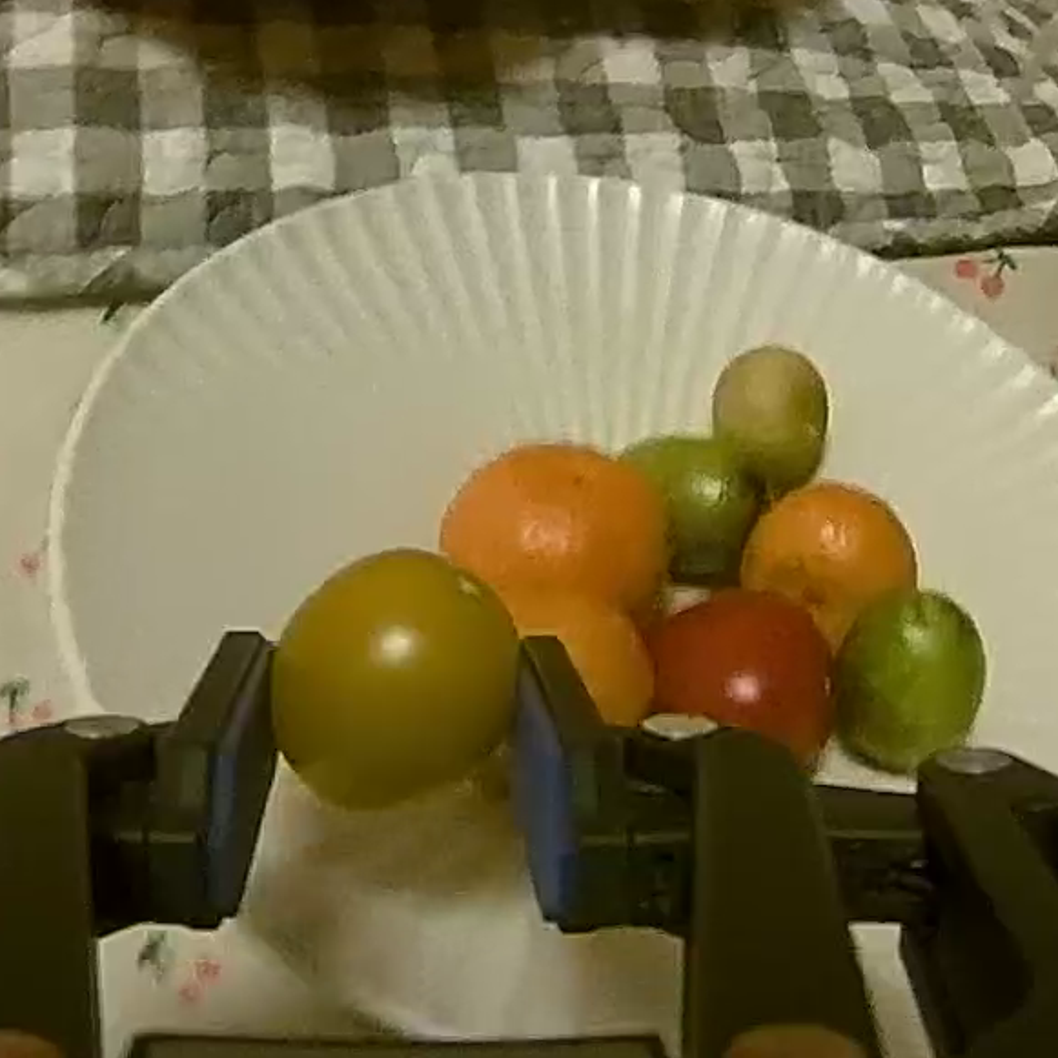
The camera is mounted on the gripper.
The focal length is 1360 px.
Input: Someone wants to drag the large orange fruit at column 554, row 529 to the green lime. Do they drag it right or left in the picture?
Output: Right.
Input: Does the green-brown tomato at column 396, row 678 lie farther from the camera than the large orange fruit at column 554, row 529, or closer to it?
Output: Closer.
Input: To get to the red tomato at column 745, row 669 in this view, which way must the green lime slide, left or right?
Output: Left.
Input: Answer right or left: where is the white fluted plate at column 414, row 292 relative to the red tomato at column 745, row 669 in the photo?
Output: Left.
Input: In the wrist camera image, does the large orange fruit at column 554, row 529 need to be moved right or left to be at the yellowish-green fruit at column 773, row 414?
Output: Right.
